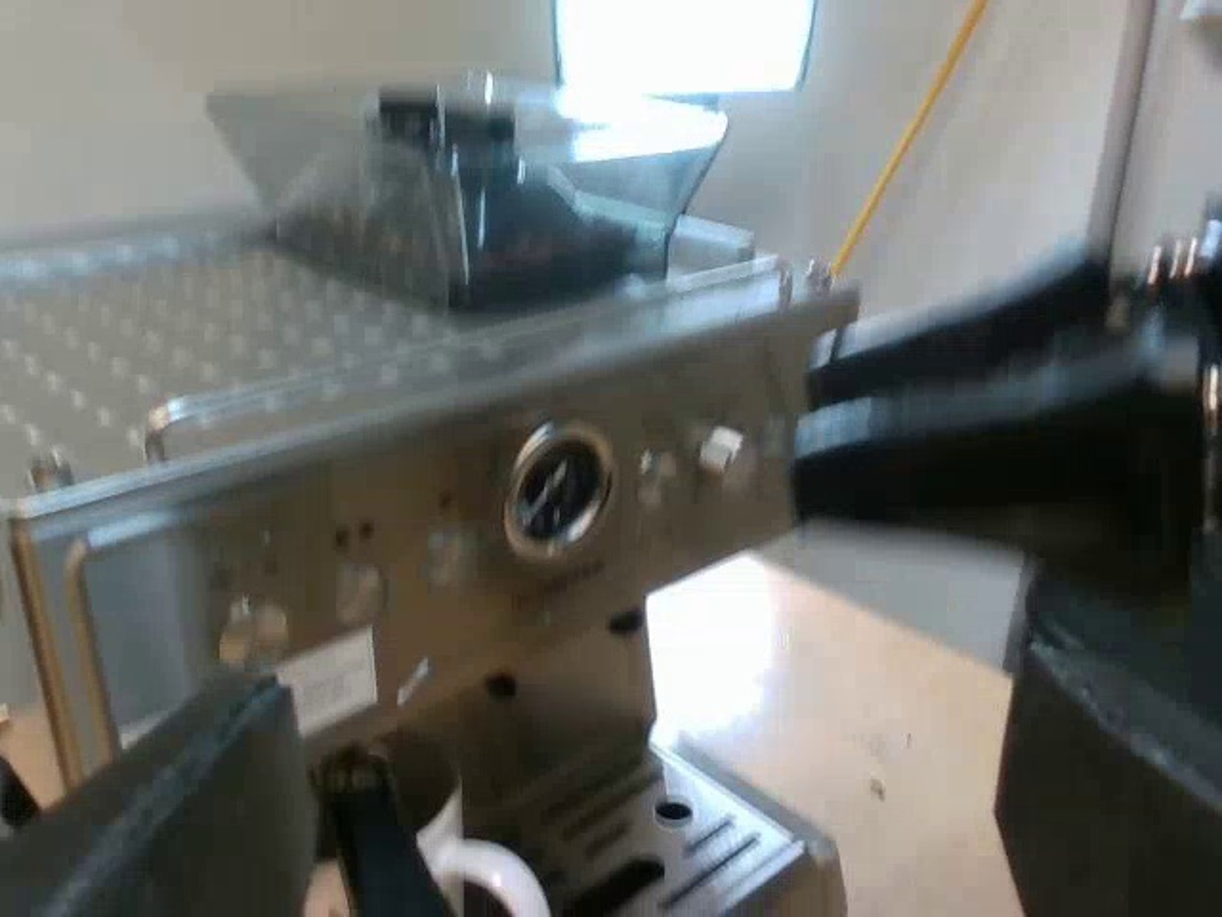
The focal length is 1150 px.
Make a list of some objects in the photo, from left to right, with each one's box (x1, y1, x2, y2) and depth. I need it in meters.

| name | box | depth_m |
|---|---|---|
| silver espresso machine | [0, 75, 857, 915] | 0.311 |
| white mug | [306, 734, 550, 917] | 0.433 |
| black portafilter | [317, 745, 453, 917] | 0.321 |

